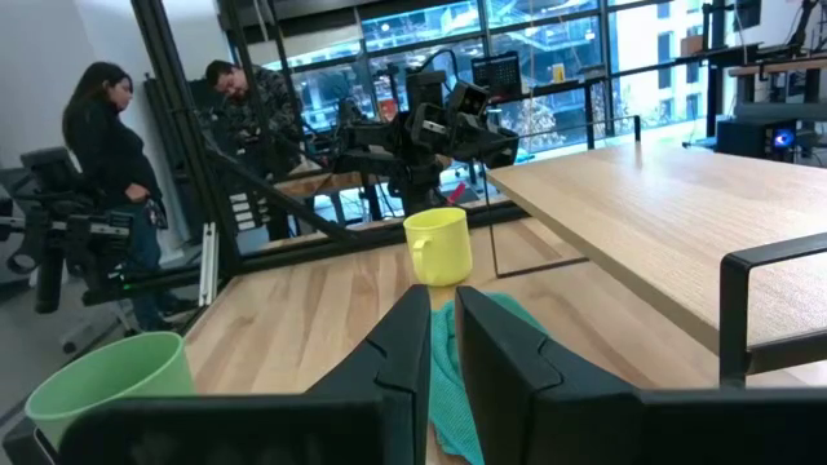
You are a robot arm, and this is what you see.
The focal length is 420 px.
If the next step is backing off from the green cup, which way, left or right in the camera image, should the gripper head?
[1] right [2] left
1

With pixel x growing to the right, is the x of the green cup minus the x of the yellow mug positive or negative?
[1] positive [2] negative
2

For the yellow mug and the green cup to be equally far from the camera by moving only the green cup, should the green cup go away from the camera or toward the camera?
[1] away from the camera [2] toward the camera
1

